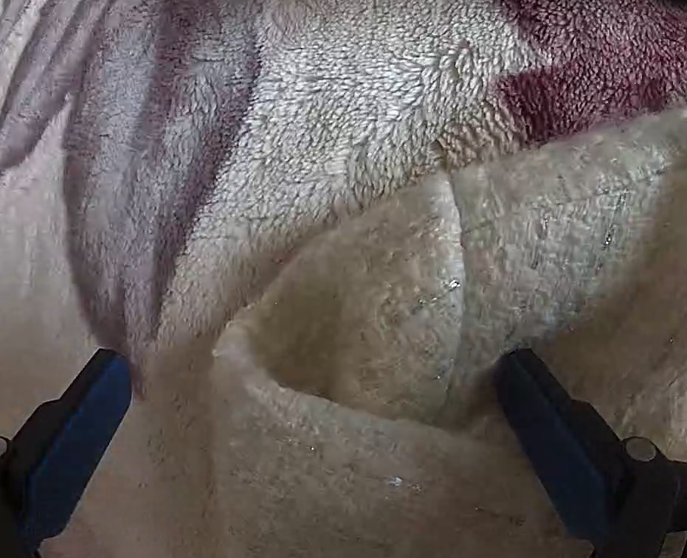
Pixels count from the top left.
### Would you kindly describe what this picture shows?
The picture shows two dark gripper fingers at the lower left and right, with a folded cream cloth flecked with shiny threads lying on a fluffy pale textile that bears purple and dark red patterning.

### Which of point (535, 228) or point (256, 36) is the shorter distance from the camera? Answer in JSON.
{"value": "point (535, 228)"}

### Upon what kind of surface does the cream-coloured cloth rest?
It rests on a soft, plush textile patterned in pale, purple and dark red tones.

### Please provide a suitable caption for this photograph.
A robotic gripper is positioned over a folded cream fabric on a plush patterned blanket.

